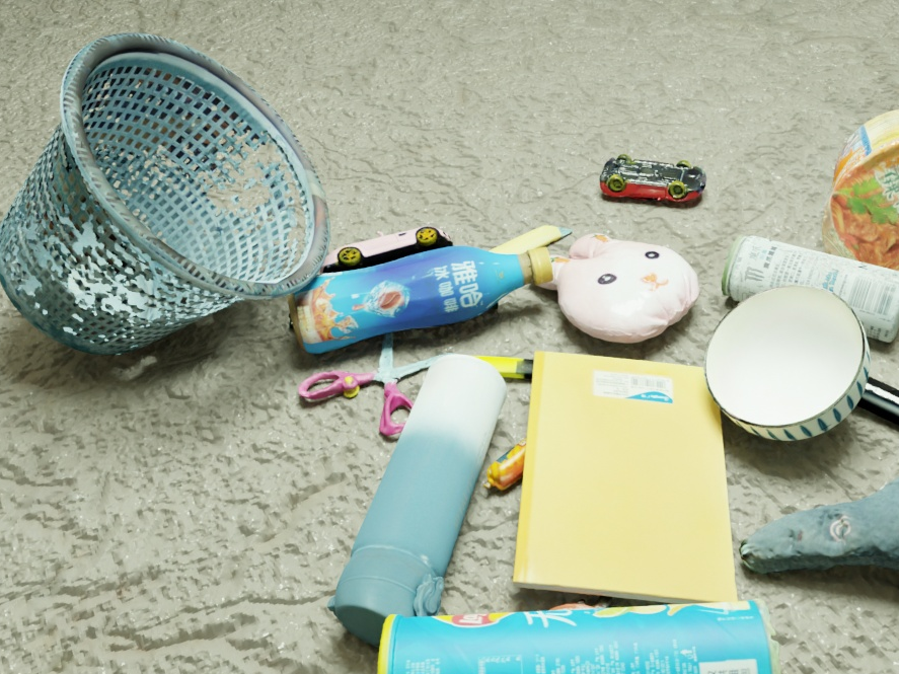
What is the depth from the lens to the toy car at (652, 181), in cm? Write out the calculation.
Edge pixels: (600, 174), (706, 182)
Actual span parallel to the image plane ≈ 10.7 cm
Span in pixels = sqrt((706 - 600)^2 + (182 - 174)^2) = 106 px
Focal length ≈ 930 px
Distance = focal length * actual span / span in pixels = 930 * 10.7 / 106 = 93.9 cm
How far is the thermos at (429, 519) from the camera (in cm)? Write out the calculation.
Edge pixels: (481, 360), (370, 644)
Actual span parallel to the image plane ≈ 20.8 cm
Span in pixels = sqrt((481 - 370)^2 + (644 - 360)^2) = 305 px
Distance = focal length * actual span / span in pixels = 930 * 20.8 / 305 = 63.4 cm
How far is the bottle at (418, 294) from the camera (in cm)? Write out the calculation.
Edge pixels: (291, 317), (548, 258)
Actual span parallel to the image plane ≈ 22.2 cm
Span in pixels = sqrt((548 - 291)^2 + (317 - 258)^2) = 264 px
Distance = focal length * actual span / span in pixels = 930 * 22.2 / 264 = 78.2 cm
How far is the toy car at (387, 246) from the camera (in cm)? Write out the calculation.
Edge pixels: (323, 266), (446, 235)
Actual span parallel to the image plane ≈ 11.5 cm
Span in pixels = sqrt((446 - 323)^2 + (266 - 235)^2) = 127 px
Distance = focal length * actual span / span in pixels = 930 * 11.5 / 127 = 84.2 cm
